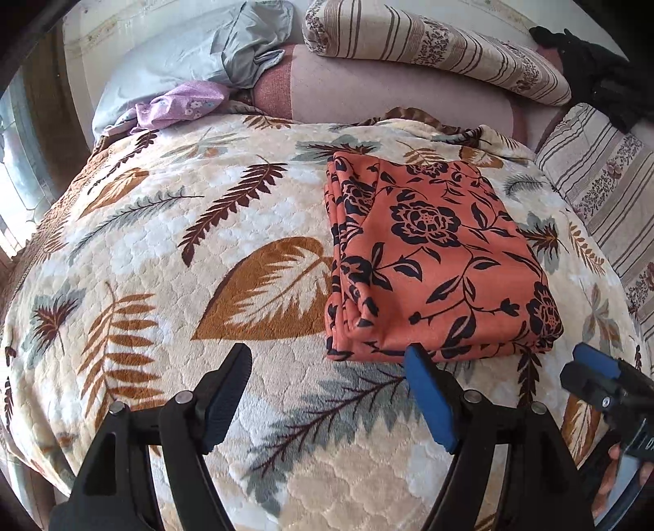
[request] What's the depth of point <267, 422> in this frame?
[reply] Its depth is about 151 millimetres.
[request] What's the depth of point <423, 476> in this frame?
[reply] Its depth is about 128 millimetres.
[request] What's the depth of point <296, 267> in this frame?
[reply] Its depth is about 238 millimetres.
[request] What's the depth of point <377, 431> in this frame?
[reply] Its depth is about 150 millimetres.
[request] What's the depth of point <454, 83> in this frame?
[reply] Its depth is about 417 millimetres.
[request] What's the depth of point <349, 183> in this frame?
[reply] Its depth is about 231 millimetres.
